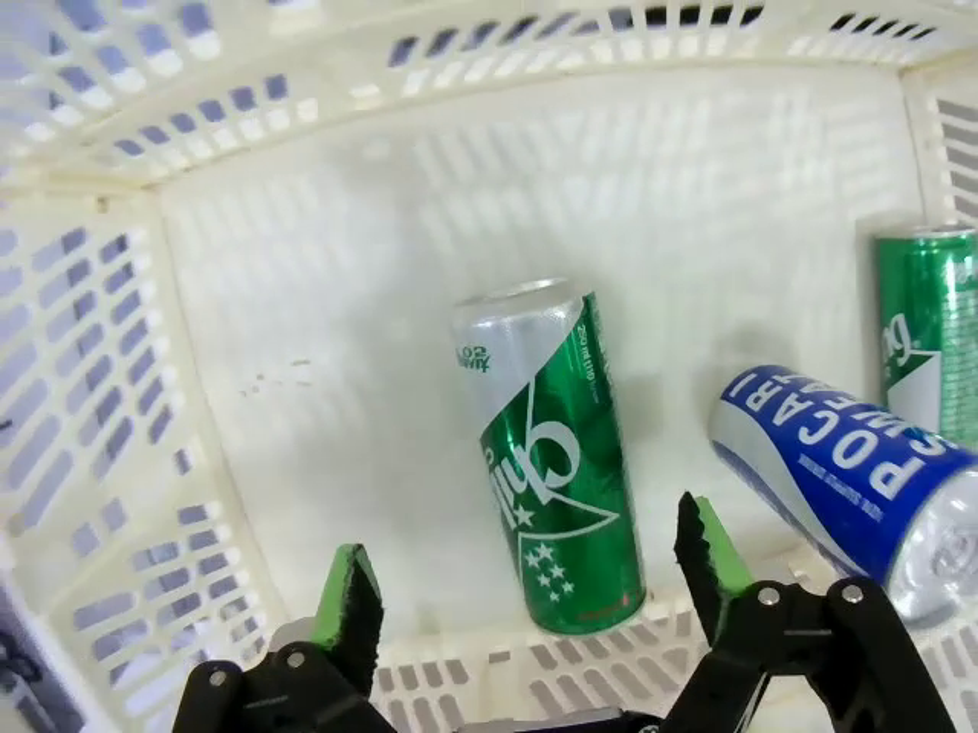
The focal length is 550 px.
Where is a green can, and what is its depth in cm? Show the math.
Location: (550, 460)
Edge pixels: (487, 472), (621, 447)
Size in pixels = √((621 - 487)² + (472 - 447)²) = 136 px
True size ≈ 4.8 cm
Depth = focal length · true size / size in pixels = 550 · 4.8 / 136 = 19.4 cm
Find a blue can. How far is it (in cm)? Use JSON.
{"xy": [841, 481], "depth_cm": 13.5}
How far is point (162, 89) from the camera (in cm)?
11.3
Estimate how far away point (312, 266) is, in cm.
21.4
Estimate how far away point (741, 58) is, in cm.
18.6
